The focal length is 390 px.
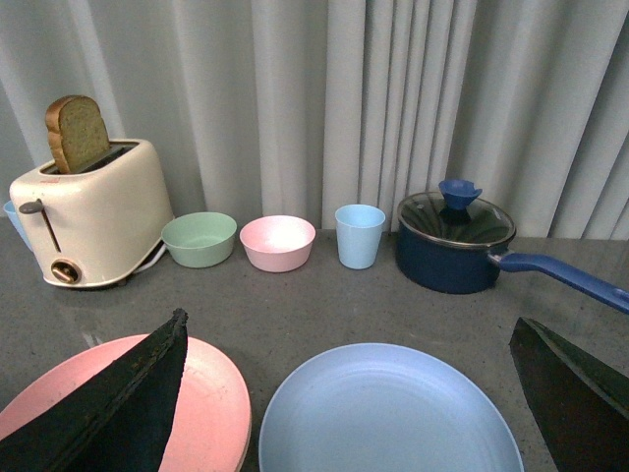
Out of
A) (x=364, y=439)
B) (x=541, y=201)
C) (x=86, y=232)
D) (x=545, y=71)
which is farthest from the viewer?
(x=541, y=201)

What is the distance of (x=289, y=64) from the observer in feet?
1.87

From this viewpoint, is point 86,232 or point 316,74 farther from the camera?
point 316,74

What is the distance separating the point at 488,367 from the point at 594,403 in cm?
42.0

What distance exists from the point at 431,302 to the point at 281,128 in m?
0.35

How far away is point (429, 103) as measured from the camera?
0.59 metres

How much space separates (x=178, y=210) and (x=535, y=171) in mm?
649

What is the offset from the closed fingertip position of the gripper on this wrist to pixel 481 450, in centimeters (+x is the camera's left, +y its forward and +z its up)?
(-14.1, 24.7, -16.6)

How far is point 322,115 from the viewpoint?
0.66 meters

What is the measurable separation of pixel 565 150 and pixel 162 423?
0.71m

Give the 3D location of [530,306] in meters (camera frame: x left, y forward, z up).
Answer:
(-0.300, 0.542, -0.091)

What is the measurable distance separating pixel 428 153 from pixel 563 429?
601 millimetres

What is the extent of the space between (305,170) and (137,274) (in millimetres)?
321

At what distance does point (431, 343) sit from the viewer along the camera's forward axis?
482 mm

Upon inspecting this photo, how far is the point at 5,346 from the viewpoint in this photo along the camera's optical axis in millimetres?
471

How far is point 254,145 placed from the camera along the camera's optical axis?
0.67m

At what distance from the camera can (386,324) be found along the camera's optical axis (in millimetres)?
509

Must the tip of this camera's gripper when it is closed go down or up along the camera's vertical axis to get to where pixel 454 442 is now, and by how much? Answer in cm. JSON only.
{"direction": "down", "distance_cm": 16.5}

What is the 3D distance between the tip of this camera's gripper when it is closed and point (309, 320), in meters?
0.42

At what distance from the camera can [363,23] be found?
0.53m

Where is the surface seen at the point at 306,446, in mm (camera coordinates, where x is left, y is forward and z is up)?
(8, 355, -188)

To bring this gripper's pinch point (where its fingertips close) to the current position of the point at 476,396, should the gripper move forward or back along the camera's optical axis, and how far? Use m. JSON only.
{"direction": "forward", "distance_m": 0.280}

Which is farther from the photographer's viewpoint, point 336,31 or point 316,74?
point 316,74

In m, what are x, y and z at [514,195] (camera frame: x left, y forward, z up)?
(-0.364, 0.711, 0.083)

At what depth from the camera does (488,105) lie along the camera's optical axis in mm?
614

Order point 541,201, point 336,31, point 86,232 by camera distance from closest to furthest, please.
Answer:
point 86,232 → point 336,31 → point 541,201

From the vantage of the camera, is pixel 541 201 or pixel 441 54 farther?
pixel 541 201
